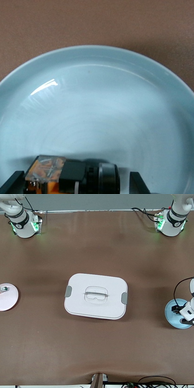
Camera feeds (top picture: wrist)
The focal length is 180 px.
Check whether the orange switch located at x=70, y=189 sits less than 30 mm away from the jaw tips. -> No
